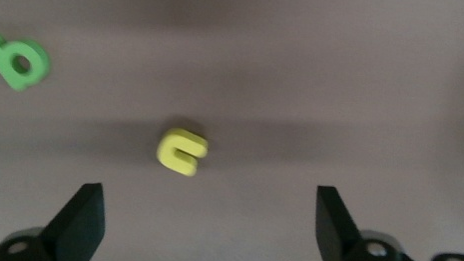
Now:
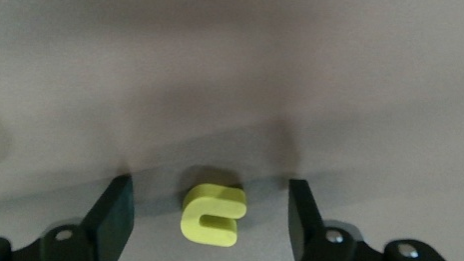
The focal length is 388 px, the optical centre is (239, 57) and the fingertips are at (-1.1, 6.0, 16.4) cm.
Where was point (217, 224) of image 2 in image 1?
[184, 158]
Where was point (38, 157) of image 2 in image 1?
[77, 84]
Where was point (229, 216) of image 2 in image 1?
[193, 154]
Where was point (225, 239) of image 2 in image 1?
[187, 170]
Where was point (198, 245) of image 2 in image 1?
[167, 169]
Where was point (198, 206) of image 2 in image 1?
[172, 141]
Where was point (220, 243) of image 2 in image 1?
[183, 172]
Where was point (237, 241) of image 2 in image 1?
[196, 173]
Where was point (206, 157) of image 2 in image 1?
[186, 110]
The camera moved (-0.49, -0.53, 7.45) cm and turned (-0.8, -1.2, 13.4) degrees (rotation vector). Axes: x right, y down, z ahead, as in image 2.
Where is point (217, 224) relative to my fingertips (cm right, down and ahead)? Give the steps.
Match in image 1: (184, 158)
Lens distortion: small
With the camera's turn undone = (184, 158) rotated by (0.8, 1.2, -13.4) degrees = (216, 161)
Disparity in y = 161 - 224 = -63 px
Pixels from centre = 161 - 57 = 104 px
Depth = (focal length * move down - pixels from centre * move ahead) / disparity = (388 * (-0.53) - 104 * 7.45) / (-63) = (-205.64 - 774.8) / (-63) = -980.44 / (-63) = 15.6 cm
Right of the camera = (x - centre x) * depth / focal length = (217 - 239) * 15.6 / 388 = -0.9 cm
Down from the camera = (y - centre y) * depth / focal length = (224 - 57) * 15.6 / 388 = 6.7 cm
Offset = (right, down, depth) - fingertips = (-0.9, 6.7, 15.6) - (-1.1, 6.0, 16.4) = (0.2, 0.7, -0.8) cm
Would the fingertips close on that exact spot? yes
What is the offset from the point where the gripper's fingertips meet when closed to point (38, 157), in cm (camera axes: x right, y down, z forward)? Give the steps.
Match in image 1: (77, 84)
Lens distortion: small
With the camera's turn undone = (77, 84) rotated by (0.8, 1.2, -13.4) degrees = (97, 114)
Disparity in x = 97 - 38 = 59 px
Pixels from centre = 97 - 239 = -142 px
Depth = (focal length * move right - pixels from centre * move ahead) / disparity = (388 * (-0.49) - (-142) * 7.45) / 59 = (-190.12 - (-1057.9)) / 59 = 867.78 / 59 = 14.7 cm
Right of the camera = (x - centre x) * depth / focal length = (38 - 239) * 14.7 / 388 = -7.6 cm
Down from the camera = (y - centre y) * depth / focal length = (157 - 57) * 14.7 / 388 = 3.8 cm
Offset = (right, down, depth) - fingertips = (-7.6, 3.8, 14.7) - (-1.1, 6.0, 16.4) = (-6.5, -2.2, -1.7) cm
Would the fingertips close on that exact spot? no
